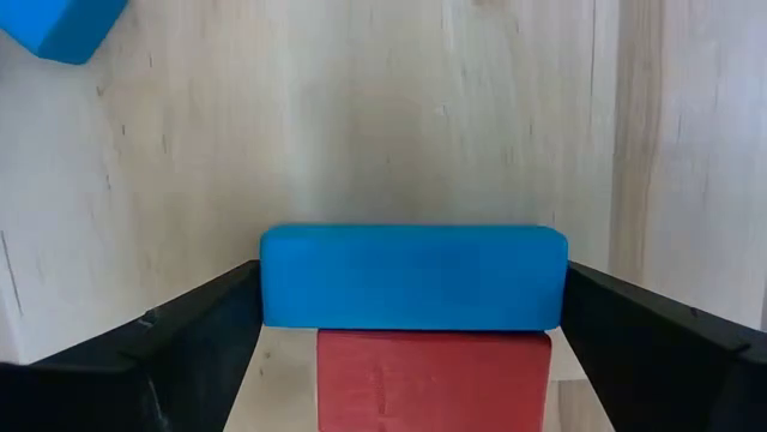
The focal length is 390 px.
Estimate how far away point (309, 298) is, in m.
0.094
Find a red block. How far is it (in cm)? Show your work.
Location: (405, 382)
Opposite edges: (318, 381), (547, 381)
Apparent span = 547 - 318 = 229 px
Real span ~ 5.6 cm
Distance = focal length * real span / apparent span = 390 * 5.6 / 229 = 9.5 cm
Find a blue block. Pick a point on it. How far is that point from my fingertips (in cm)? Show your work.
Where the fingertips would meet: pixel (420, 279), depth ~ 10.9 cm
Blue block: pixel (392, 277), depth ~ 9.2 cm
Ahead = object depth - fingertip depth = 9.2 - 10.9 = -1.7 cm
Right of the fingertips ~ -0.8 cm
Down from the fingertips ~ -0.3 cm
Straight-line distance = sqrt(ahead**2 + right**2 + down**2) = sqrt((-1.7)**2 + (-0.8)**2 + (-0.3)**2) = 1.9 cm
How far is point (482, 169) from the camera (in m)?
0.102
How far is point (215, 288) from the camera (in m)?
0.084
